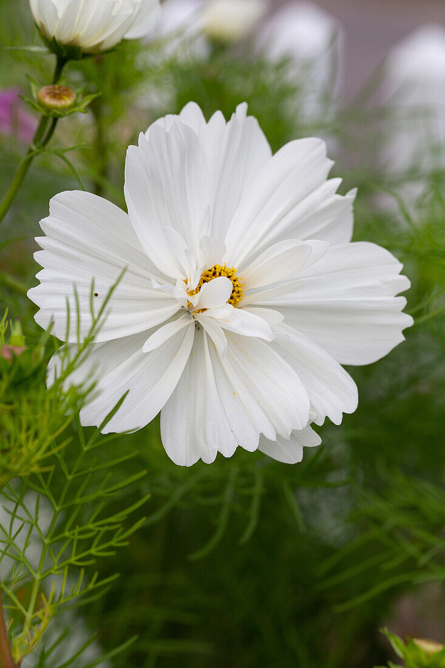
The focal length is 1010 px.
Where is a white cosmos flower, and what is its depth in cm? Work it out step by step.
Pixel: (221, 289)
Edge pixels: (61, 194), (354, 386)
Size in pixels = sqrt((354 - 61)**2 + (386 - 194)**2) = 350 px
True size ~ 7.6 cm
Distance = focal length * true size / size in pixels = 1010 * 7.6 / 350 = 21.9 cm
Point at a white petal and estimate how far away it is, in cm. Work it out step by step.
Pixel: (167, 191)
Edge pixels: (165, 272), (174, 122)
Size in pixels = sqrt((174 - 165)**2 + (272 - 122)**2) = 150 px
True size ~ 3.2 cm
Distance = focal length * true size / size in pixels = 1010 * 3.2 / 150 = 21.5 cm
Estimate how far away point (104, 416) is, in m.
0.21
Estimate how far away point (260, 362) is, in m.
0.22
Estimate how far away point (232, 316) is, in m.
0.21
